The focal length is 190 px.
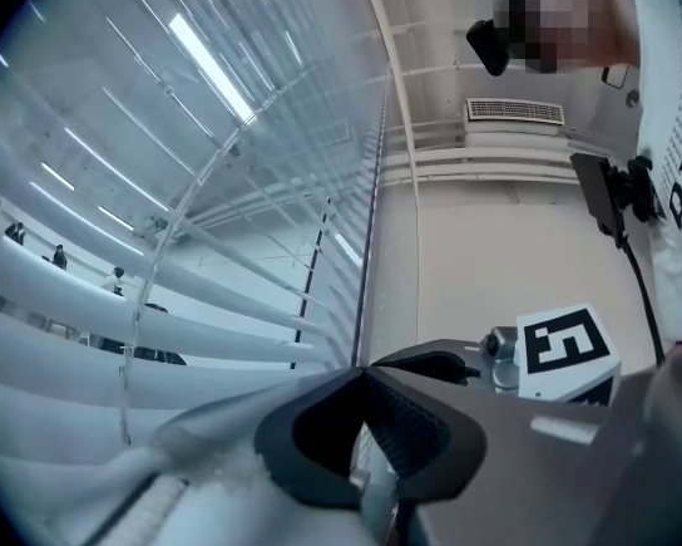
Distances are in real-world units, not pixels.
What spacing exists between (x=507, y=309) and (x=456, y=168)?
1339 millimetres

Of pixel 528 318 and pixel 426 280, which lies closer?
pixel 528 318

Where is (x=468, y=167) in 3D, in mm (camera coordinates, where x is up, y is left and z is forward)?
(1004, -1188, 1410)

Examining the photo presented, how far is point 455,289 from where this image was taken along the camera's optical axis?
4.456 feet

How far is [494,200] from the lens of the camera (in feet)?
4.897

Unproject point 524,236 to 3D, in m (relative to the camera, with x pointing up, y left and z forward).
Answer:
(0.328, -1.664, 1.253)

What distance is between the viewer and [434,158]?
148.1 cm

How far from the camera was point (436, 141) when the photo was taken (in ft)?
5.397

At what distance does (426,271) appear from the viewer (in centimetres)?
150.4

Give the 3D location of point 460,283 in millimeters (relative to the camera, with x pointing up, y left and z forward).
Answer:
(-87, -971, 1362)

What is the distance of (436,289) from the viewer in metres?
1.418

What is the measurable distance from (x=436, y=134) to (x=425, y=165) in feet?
1.591

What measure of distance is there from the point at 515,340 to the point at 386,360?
117 mm

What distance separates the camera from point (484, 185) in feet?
5.229

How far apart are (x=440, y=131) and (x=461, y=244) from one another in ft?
4.192

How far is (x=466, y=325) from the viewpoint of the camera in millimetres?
1233

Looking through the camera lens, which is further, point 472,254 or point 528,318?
point 472,254

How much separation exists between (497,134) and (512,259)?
120.2cm

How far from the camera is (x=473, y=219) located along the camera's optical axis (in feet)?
4.966

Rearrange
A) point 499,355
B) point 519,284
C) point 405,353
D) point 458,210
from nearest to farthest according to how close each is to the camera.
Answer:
point 499,355 → point 405,353 → point 519,284 → point 458,210

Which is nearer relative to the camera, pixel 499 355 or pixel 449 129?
pixel 499 355

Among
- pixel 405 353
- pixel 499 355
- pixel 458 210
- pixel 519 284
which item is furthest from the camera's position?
pixel 458 210

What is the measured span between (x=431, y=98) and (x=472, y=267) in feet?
5.781
